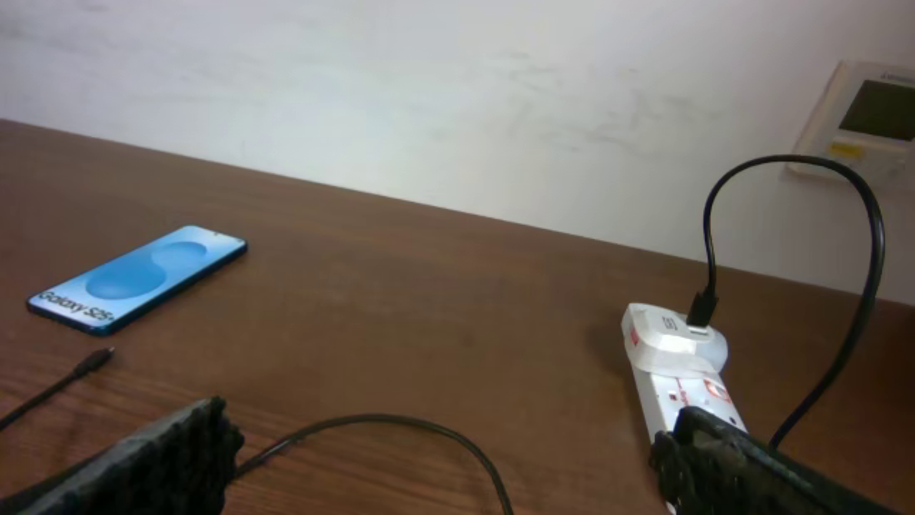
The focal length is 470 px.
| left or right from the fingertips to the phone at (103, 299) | left |
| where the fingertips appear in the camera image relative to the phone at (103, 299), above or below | below |
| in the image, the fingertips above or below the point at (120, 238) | below |
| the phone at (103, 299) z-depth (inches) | 13.9 |
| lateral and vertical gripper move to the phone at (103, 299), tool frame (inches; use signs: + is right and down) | -10.6, 4.1 |
